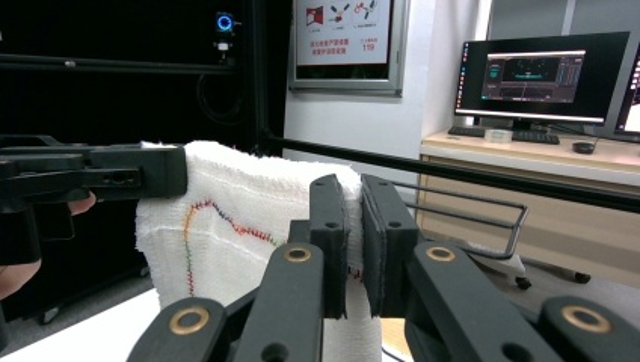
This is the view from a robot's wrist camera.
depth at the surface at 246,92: 1.49 m
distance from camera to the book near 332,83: can't see any book
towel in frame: yes
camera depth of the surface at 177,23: 1.31 m
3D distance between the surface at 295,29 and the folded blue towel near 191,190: not in view
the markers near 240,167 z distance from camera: not in view
